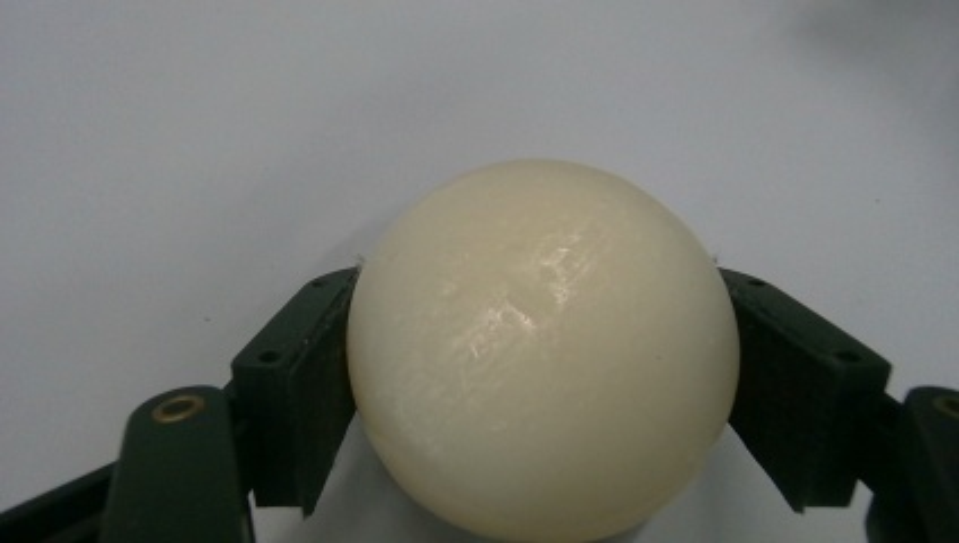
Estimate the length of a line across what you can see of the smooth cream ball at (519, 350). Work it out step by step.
Actual size ≈ 5.6 cm
Opposite edges: (349, 350), (736, 350)
Size in pixels = 736 - 349 = 387 px
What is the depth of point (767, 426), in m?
0.076
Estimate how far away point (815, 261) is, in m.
0.121
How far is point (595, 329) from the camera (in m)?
0.065
